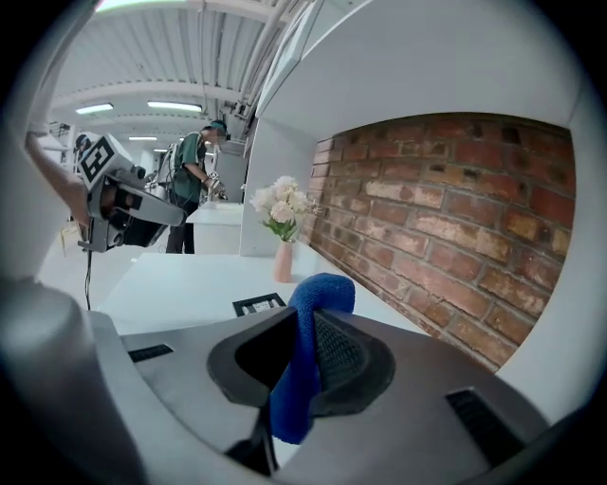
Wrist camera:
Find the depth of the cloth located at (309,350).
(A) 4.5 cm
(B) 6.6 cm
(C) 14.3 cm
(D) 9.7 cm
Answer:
D
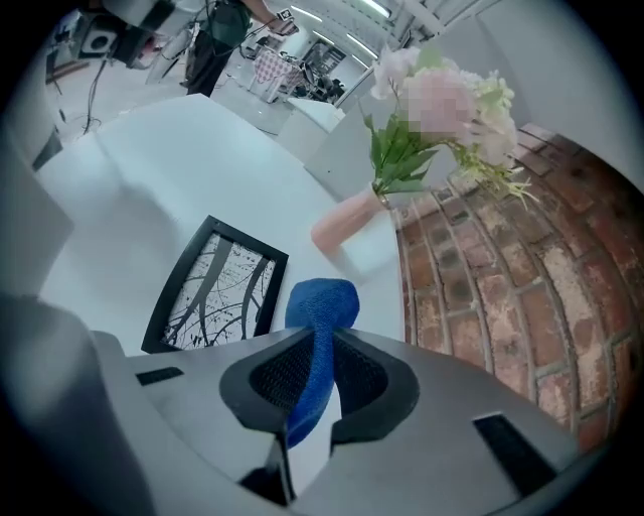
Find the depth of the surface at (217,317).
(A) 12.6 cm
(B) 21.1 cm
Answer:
A
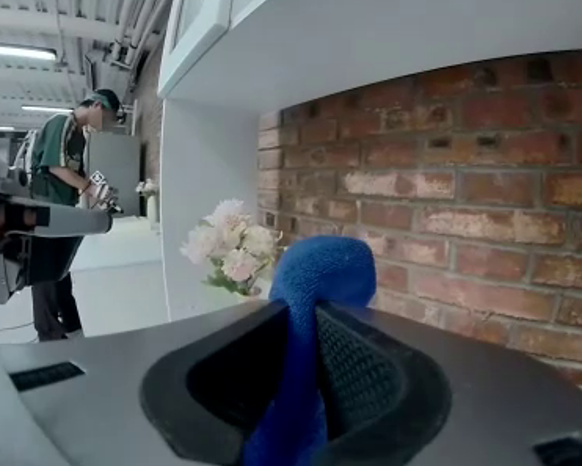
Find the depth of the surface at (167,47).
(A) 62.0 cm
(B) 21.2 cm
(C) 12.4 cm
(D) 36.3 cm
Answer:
D
